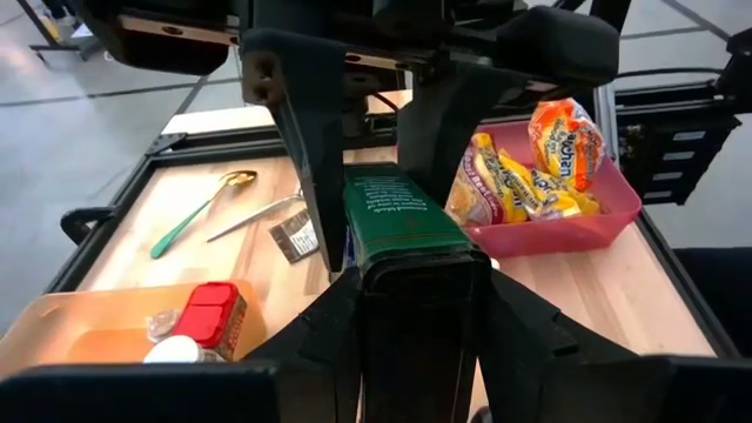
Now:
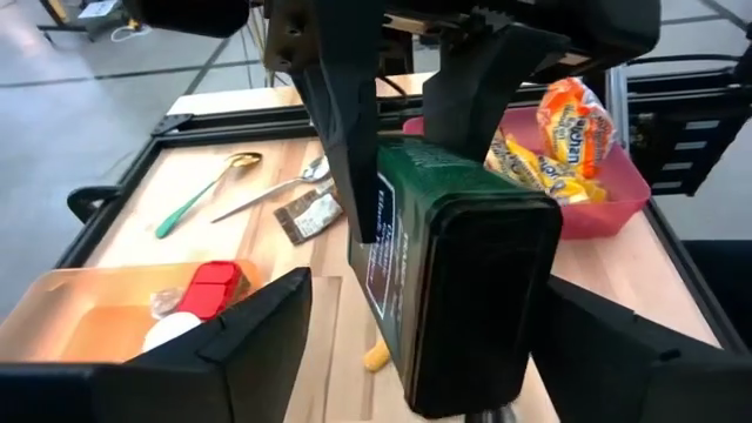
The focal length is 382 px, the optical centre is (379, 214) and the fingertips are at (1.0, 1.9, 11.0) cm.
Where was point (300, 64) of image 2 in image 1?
[275, 100]
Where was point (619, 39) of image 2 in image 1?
[576, 73]
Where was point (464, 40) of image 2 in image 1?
[431, 74]
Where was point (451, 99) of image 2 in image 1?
[420, 130]
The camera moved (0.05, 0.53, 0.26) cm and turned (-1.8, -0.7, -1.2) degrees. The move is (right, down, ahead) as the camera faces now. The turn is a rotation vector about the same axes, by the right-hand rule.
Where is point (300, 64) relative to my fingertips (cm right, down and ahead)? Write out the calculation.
Same point in image 1: (275, 100)
Lens distortion: too large to triangulate
Depth by eye ~ 13.5 cm
Right of the camera = (x - centre x) * depth / focal length = (300 - 379) * 13.5 / 382 = -2.8 cm
Down from the camera = (y - centre y) * depth / focal length = (64 - 214) * 13.5 / 382 = -5.3 cm
Offset = (right, down, depth) - fingertips = (-2.8, -5.3, 13.5) - (1.0, 1.9, 11.0) = (-3.8, -7.2, 2.5) cm
If I closed now, would that point be between the fingertips? no
